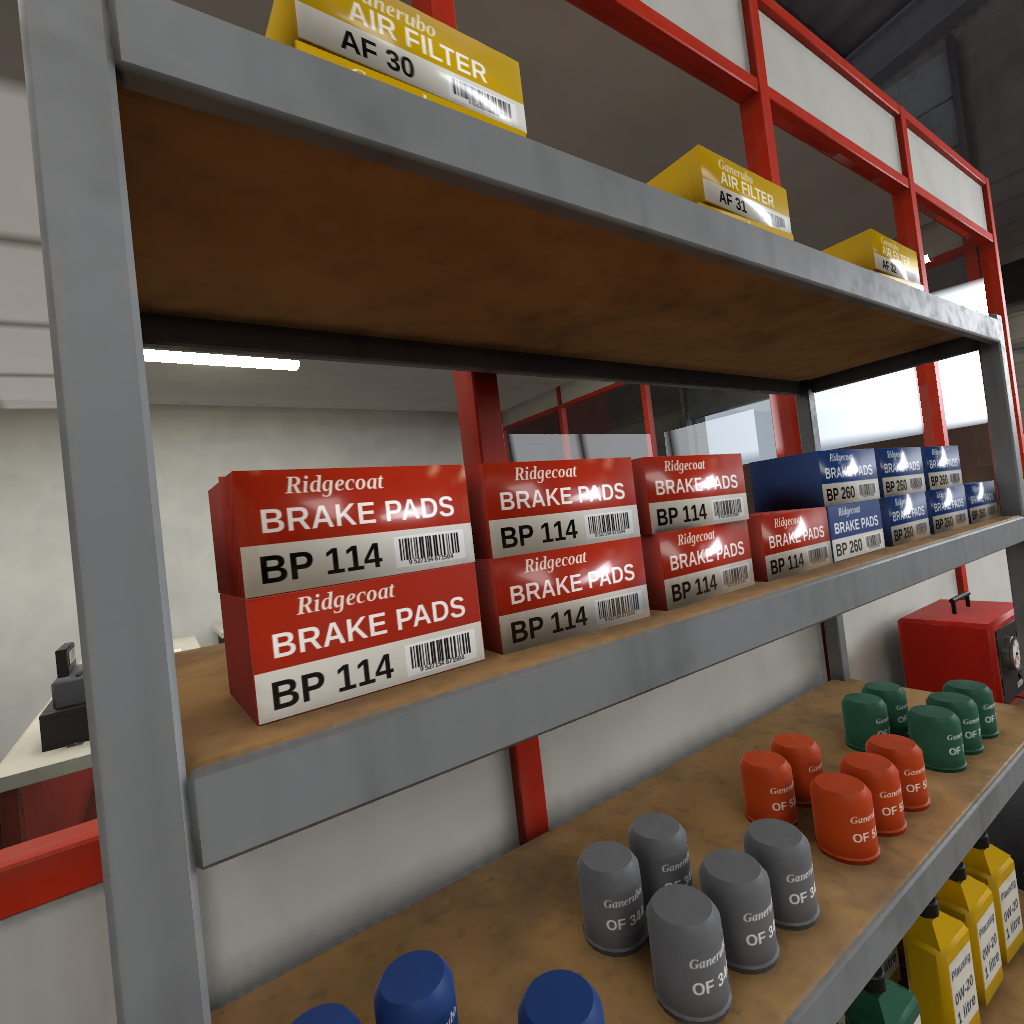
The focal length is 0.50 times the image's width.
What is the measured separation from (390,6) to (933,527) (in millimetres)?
1041

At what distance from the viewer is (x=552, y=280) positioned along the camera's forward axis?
639mm

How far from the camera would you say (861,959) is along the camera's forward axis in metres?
0.583

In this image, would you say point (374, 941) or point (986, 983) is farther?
point (986, 983)

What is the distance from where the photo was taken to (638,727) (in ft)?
3.417

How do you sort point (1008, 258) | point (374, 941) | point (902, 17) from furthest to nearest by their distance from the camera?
1. point (902, 17)
2. point (1008, 258)
3. point (374, 941)

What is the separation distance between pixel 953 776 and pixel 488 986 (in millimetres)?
819

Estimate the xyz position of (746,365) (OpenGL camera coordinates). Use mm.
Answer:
(513, 320, -1163)

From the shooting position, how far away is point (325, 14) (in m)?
0.400

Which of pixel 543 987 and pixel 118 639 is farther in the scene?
pixel 543 987

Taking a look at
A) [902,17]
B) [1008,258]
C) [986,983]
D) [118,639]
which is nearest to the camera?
[118,639]

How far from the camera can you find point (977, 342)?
111.0 centimetres

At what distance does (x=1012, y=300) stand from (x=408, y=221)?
6.843m

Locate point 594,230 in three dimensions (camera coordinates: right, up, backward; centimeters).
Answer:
(8.3, 28.4, -53.7)

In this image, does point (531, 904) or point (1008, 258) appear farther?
point (1008, 258)

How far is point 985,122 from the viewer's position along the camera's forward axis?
5142mm

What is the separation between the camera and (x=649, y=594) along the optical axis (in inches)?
20.72

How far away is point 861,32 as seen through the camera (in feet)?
18.755

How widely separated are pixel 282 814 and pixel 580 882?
49.5 cm

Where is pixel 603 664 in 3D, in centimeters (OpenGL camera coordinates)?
(7.1, -11.8, -41.0)

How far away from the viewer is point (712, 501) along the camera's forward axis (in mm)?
569

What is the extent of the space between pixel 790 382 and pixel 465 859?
129.9cm

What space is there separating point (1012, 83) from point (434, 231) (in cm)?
751.0
